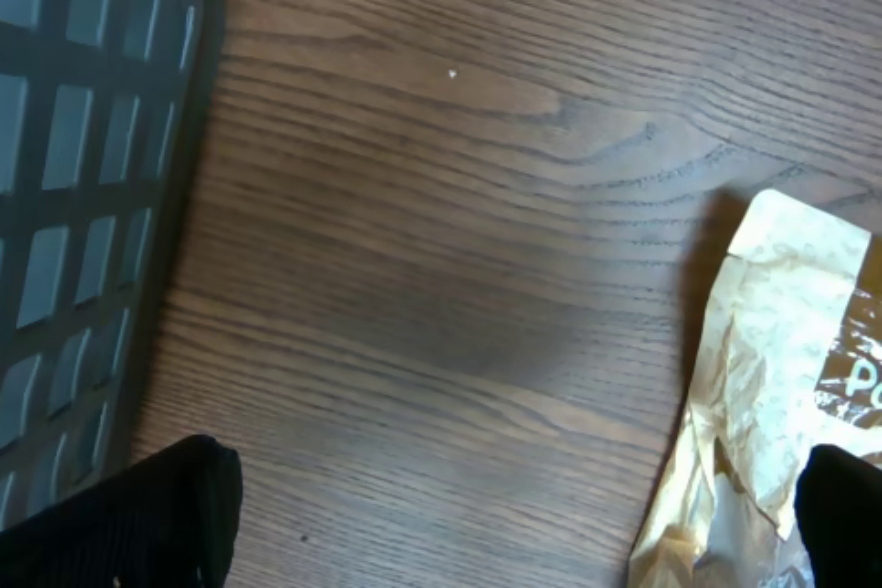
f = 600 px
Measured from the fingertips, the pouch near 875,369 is 162 mm away.
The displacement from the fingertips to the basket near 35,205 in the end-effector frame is 122 mm to the left, 18 mm up and 71 mm forward.
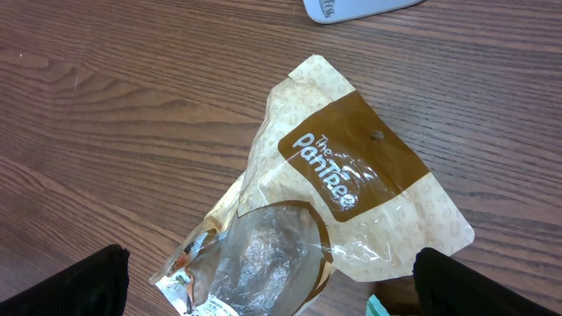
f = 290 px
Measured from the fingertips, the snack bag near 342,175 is 87 mm away.
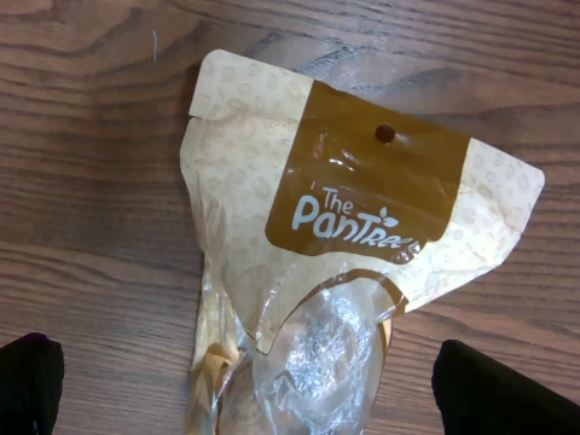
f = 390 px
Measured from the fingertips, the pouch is 79 mm away.
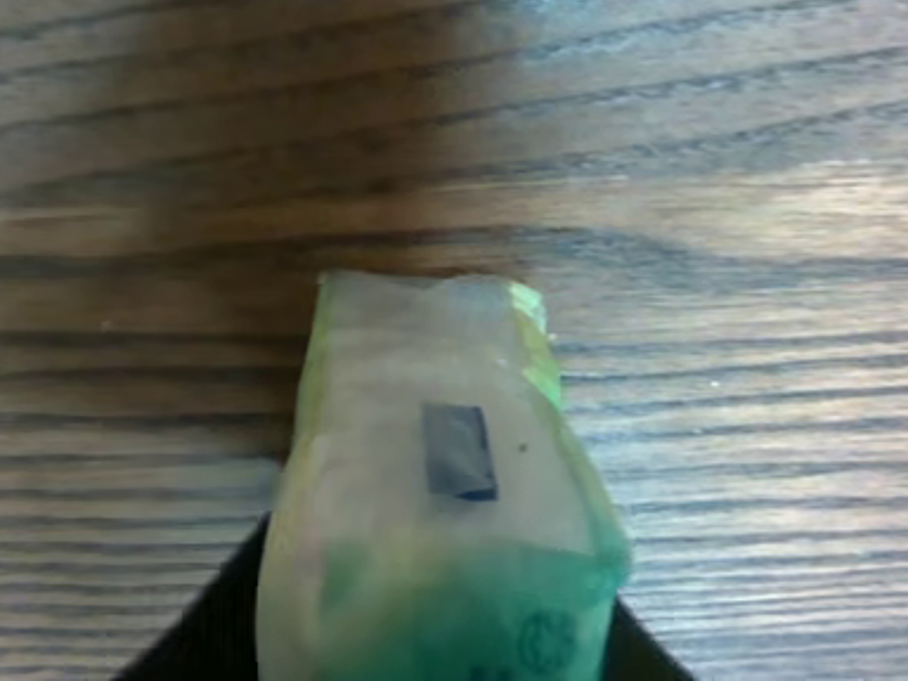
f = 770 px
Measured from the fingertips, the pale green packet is 38 mm away.
